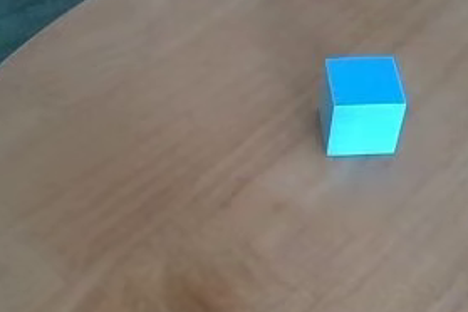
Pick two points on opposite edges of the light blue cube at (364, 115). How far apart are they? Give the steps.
Actual size ≈ 4.1 cm
Endpoints: (364, 57), (364, 155)
Size in pixels = 155 − 57 = 98 px
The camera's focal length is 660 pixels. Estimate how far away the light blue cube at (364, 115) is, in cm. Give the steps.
Distance = focal length × actual size ÷ size in pixels = 660 × 4.1 ÷ 98 = 27.6 cm
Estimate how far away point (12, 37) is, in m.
1.546
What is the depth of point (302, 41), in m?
0.338
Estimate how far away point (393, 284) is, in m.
0.251
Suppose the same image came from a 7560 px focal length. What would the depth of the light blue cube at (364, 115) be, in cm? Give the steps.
Distance = focal length × actual size ÷ size in pixels = 7560 × 4.1 ÷ 98 = 316.3 cm
